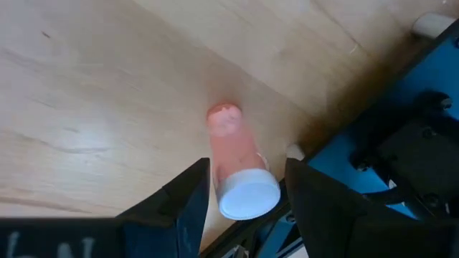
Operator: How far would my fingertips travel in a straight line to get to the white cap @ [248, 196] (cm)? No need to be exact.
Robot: I'd put it at 2 cm.
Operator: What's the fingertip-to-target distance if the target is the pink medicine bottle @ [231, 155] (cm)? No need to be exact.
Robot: It's 1 cm.
